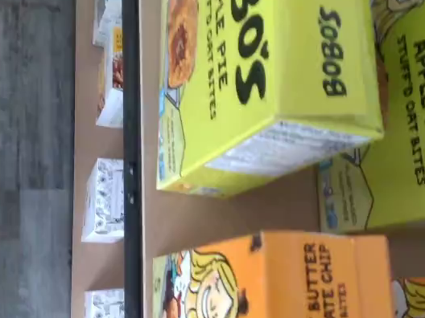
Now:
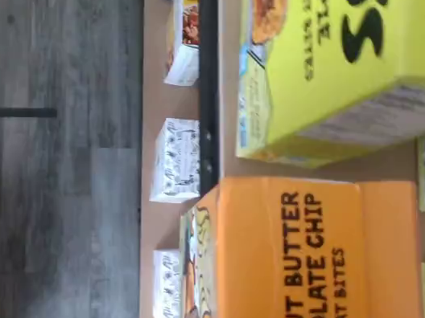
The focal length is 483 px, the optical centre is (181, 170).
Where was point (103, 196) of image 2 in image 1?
[32, 238]
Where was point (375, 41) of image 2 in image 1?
[260, 87]
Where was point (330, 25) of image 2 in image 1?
[227, 73]
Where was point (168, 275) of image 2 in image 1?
[99, 315]
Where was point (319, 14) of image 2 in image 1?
[219, 64]
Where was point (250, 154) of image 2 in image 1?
[168, 186]
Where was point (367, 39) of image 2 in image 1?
[254, 85]
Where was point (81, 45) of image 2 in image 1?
[11, 87]
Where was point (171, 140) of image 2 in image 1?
[102, 179]
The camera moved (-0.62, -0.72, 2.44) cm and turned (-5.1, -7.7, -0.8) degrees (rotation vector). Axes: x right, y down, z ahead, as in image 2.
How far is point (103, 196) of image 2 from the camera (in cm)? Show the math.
Same point in image 1: (32, 238)
Lens distortion: small
Without the rotation = (32, 238) rotated by (5.1, 7.7, 0.8) degrees = (101, 192)
Parallax in y = 192 - 196 = -4 px, too small to triangulate
Depth by eye ≈ 99.1 cm
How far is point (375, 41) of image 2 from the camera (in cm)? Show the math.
Same point in image 1: (260, 87)
Lens distortion: small
Without the rotation = (260, 87) rotated by (5.1, 7.7, 0.8) degrees = (332, 40)
Parallax in x = 332 - 375 = -43 px
Pixels from centre = 332 - 181 = 151 px
Depth = (focal length * move right - pixels from centre * move ahead) / parallax = (483 * (-0.62) - 151 * 2.44) / (-43) = (-299.46 - 368.44) / (-43) = -667.9 / (-43) = 15.5 cm
